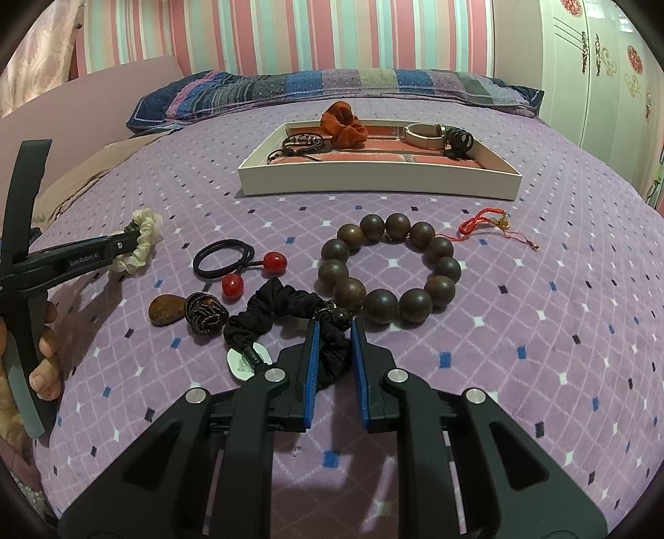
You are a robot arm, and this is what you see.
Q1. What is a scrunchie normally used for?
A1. It is used to tie back hair.

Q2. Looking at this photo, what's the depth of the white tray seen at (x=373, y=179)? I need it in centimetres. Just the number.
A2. 25.0

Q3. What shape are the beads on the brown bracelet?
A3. Round

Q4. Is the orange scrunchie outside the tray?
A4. No, it's in the tray.

